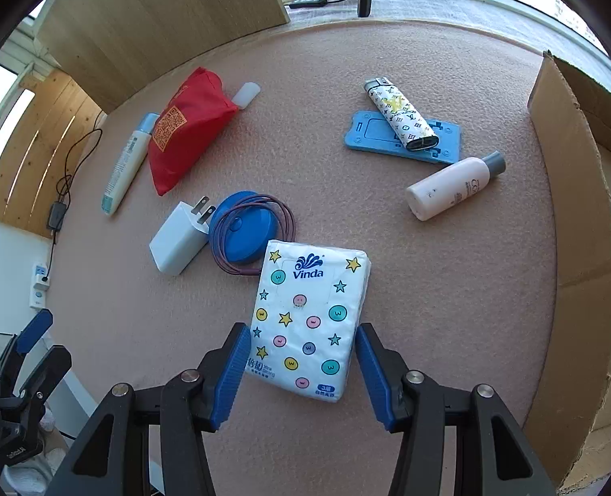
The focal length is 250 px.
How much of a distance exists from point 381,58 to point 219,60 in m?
0.237

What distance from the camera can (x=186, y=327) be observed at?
0.168 m

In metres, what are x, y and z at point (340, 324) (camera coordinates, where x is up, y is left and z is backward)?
(-0.034, -0.016, -0.108)

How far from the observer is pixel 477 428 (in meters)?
0.045

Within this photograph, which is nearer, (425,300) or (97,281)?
(425,300)

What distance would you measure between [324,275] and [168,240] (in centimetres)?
12.5

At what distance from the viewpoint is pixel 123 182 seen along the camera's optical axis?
237 millimetres

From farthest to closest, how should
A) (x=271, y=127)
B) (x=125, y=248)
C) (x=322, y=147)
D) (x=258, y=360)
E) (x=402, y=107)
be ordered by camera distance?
(x=125, y=248) > (x=271, y=127) > (x=322, y=147) > (x=402, y=107) > (x=258, y=360)

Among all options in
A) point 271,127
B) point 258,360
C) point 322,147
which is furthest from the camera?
point 271,127

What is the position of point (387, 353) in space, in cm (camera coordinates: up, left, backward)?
(-4.2, -3.3, -8.9)

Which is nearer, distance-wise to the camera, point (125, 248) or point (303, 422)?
point (303, 422)

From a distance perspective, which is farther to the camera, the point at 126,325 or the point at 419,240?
the point at 126,325

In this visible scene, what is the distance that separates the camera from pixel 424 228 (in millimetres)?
131

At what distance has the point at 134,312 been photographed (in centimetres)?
19.5

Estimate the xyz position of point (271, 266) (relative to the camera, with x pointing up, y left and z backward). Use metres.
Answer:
(-0.009, 0.017, -0.125)

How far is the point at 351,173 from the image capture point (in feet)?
0.506

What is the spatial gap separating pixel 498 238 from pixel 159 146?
262mm

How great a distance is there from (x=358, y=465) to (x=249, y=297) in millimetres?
131

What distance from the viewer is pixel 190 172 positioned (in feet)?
0.690

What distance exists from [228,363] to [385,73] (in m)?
0.235

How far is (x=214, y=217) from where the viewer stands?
0.166 m

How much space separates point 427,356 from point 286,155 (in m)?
0.162

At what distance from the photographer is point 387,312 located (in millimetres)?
126
